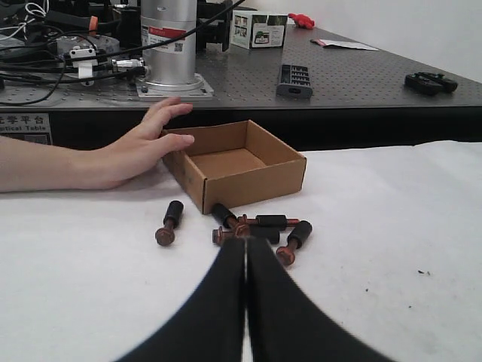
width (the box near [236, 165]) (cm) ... 18
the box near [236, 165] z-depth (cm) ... 54
